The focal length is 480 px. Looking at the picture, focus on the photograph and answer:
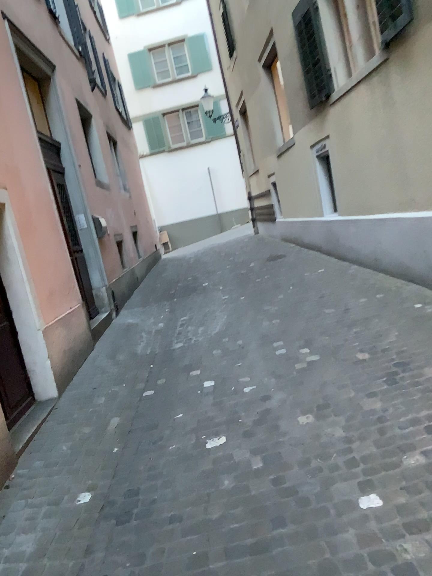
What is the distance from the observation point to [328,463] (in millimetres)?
2377

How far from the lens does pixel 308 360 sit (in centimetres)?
373

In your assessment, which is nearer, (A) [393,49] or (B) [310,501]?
(B) [310,501]

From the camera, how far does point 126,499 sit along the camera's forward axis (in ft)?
8.15

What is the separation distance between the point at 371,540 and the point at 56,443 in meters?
2.14

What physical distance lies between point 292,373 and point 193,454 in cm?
110

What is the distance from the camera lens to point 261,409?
123 inches

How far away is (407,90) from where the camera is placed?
4535 mm

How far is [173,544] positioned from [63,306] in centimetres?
294

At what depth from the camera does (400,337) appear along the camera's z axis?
3.72m

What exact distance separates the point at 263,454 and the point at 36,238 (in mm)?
2827

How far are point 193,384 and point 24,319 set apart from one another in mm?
1463

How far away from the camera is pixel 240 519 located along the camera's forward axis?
7.02 ft

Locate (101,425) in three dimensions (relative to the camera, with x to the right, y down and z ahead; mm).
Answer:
(-806, 1017, 3387)

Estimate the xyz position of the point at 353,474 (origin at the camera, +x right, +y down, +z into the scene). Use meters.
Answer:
(0.65, 0.91, 2.25)

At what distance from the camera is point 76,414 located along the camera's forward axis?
3.63 m

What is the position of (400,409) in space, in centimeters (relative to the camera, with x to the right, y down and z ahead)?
(104, 72, 268)

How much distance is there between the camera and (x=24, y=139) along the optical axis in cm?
437

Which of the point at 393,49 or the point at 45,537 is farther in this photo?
the point at 393,49

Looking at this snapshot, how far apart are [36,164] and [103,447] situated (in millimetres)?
2882
